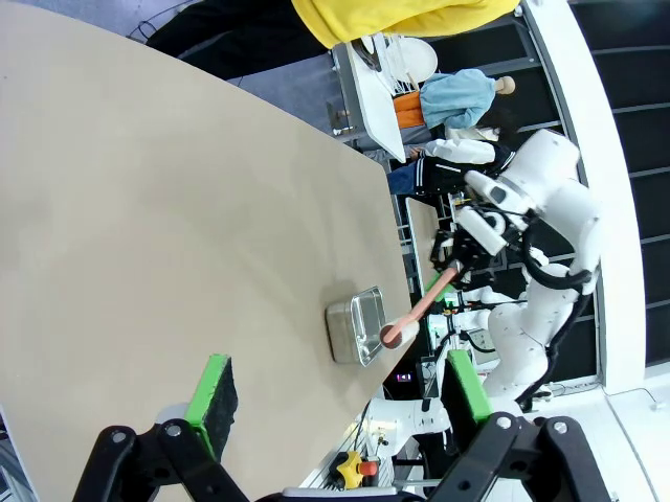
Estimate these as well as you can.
Input: what depth is the pan at (x=356, y=324) at
Answer in inches.
Output: 25.0in
Input: Identify whichever of the surface at (x=22, y=205) and the table at (x=158, y=230) lies farther from the camera.
Output: the table at (x=158, y=230)
Input: please estimate depth for the surface at (x=528, y=60)
Answer in inches.
Output: 150.0in
Input: Which is at less depth: the surface at (x=192, y=291) or the surface at (x=596, y=53)?
Output: the surface at (x=192, y=291)
Input: How far is the surface at (x=552, y=145) from where the picture was taken in inches?
Output: 21.1in
